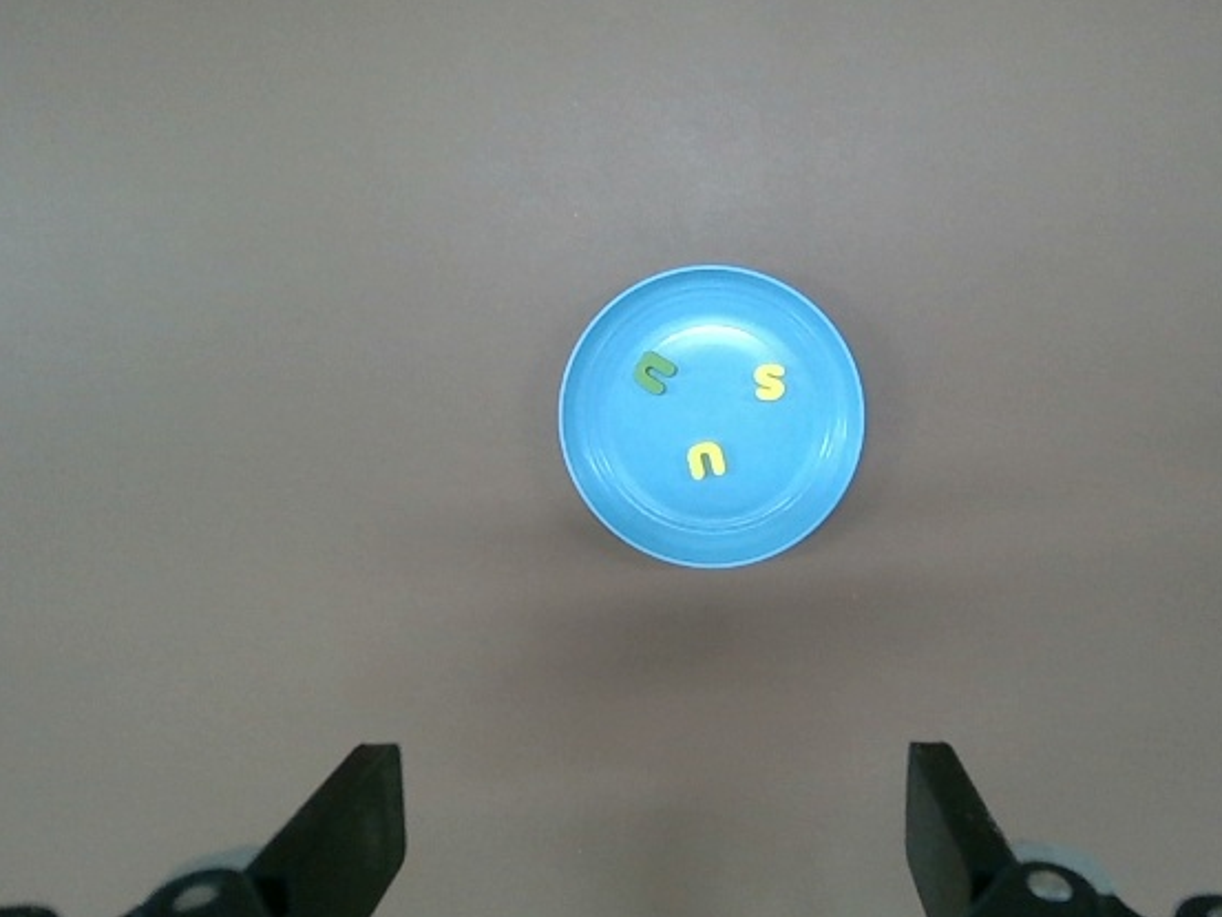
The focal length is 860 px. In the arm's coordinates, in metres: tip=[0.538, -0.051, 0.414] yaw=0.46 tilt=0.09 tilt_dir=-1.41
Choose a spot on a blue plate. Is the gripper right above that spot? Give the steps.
Blue plate: pixel (712, 385)
Where the gripper would land: (713, 423)
Offset right in the image: about 0.000 m
Offset up in the image: about 0.025 m
Image right, in the arm's axes = (cos(yaw), sin(yaw)) = (cos(0.46), sin(0.46)) = (0.896, 0.444)
Image up, in the arm's axes = (-sin(yaw), cos(yaw)) = (-0.444, 0.896)
Move = offset right * image right + offset up * image up = 0.000 * (0.896, 0.444) + 0.025 * (-0.444, 0.896) = (-0.011, 0.022) m
Target = tip + move = (0.538, -0.051) + (-0.011, 0.022) = (0.527, -0.029) m
Distance to move = sqrt((-0.011)^2 + 0.022^2) = 0.025 m
Lined up (within 0.02 m)? 0.025 >= 0.02, so no
